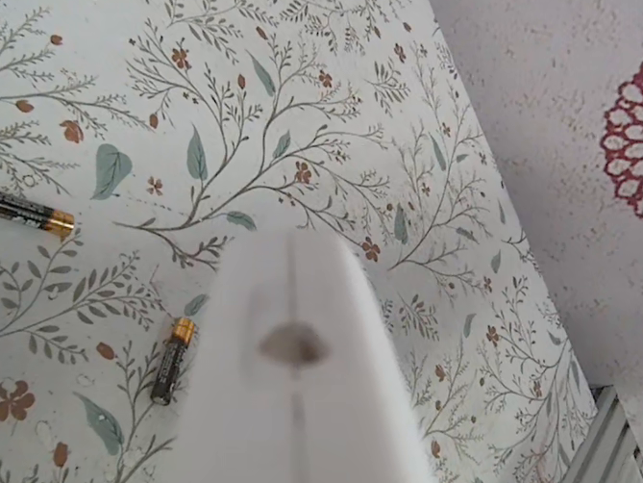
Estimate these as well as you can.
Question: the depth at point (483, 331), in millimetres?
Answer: 559 millimetres

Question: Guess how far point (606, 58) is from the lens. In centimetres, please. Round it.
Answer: 66 centimetres

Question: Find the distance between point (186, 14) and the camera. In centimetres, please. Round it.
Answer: 41 centimetres

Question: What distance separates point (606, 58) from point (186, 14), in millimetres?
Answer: 439 millimetres

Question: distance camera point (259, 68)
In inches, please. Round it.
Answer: 18 inches

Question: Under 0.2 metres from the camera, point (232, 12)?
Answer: no

